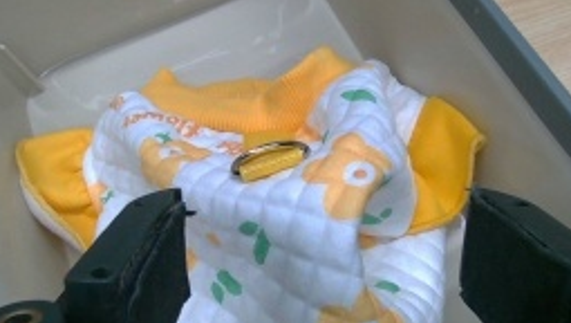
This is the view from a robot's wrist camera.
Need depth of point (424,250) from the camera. The camera is 18.1 centimetres from point (424,250).
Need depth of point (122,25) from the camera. The camera is 26.4 centimetres from point (122,25).
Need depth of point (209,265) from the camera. The camera is 17.0 centimetres from point (209,265).
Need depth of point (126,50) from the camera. The camera is 27.1 centimetres from point (126,50).
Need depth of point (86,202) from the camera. The camera is 21.1 centimetres from point (86,202).
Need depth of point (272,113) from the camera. The camera is 20.2 centimetres from point (272,113).
